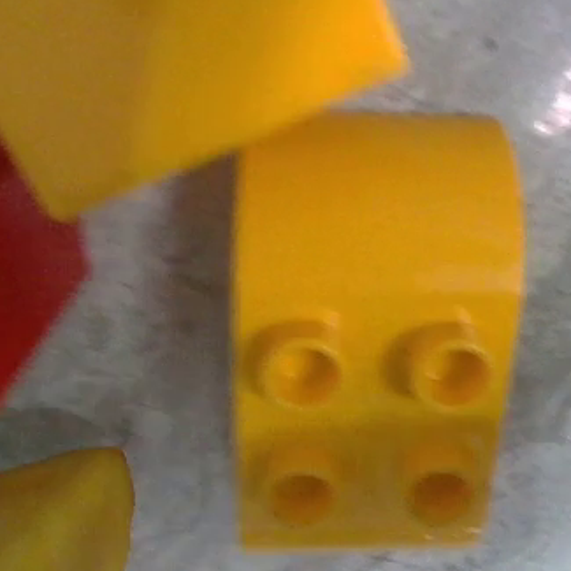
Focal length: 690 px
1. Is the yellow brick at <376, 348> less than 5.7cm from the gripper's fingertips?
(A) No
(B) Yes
(B) Yes
